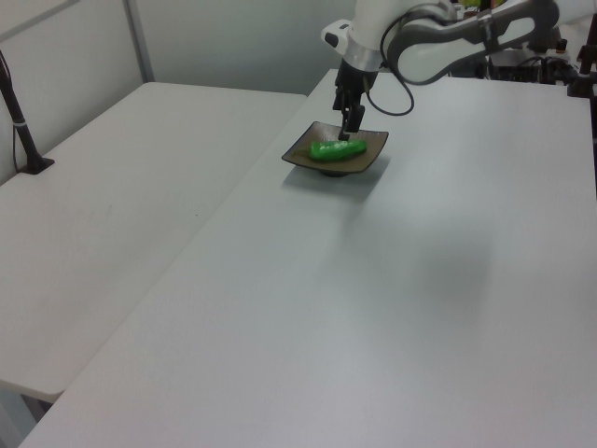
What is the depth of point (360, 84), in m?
1.08
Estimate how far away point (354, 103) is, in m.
1.10
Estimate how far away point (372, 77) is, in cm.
107.4
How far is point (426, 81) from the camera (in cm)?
94.1
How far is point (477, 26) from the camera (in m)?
0.86
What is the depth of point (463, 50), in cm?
89.0
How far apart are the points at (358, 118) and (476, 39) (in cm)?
28.8
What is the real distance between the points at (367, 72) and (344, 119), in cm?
10.5
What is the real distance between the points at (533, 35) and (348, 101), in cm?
36.6
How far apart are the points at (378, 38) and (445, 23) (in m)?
0.12
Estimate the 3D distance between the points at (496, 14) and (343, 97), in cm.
34.6
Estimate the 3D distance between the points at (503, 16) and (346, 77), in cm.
31.8
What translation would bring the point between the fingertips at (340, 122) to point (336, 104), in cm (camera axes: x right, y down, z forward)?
-0.9, -4.2, 1.4
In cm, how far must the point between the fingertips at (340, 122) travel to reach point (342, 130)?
5.7
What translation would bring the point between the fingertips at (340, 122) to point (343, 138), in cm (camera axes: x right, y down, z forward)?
0.3, 4.0, -4.1
